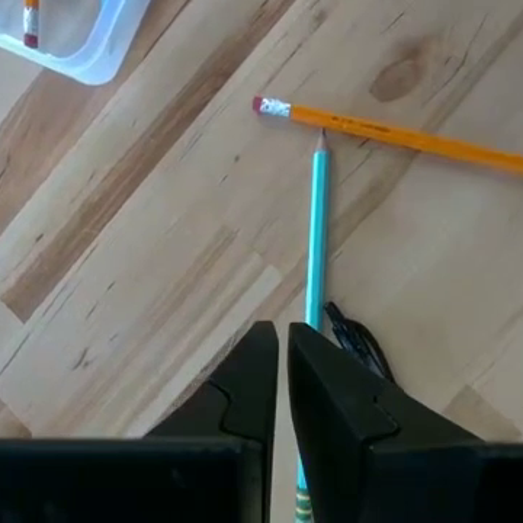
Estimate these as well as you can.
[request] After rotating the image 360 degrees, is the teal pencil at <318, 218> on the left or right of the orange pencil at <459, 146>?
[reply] Left.
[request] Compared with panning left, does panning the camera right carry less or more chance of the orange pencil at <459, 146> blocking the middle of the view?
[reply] More.
